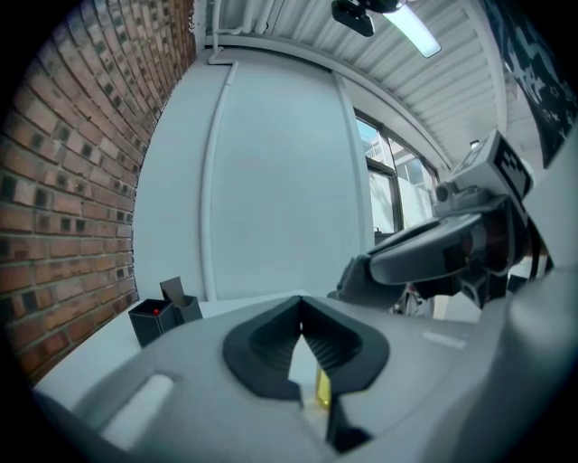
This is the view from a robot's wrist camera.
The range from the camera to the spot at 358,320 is 65 mm.
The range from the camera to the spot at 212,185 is 550 mm.
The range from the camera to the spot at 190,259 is 495 mm.
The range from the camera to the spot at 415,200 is 1661 mm.
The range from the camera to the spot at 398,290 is 95 mm.
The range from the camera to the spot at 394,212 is 1410 mm.
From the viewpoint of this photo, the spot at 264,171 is 632 mm away.
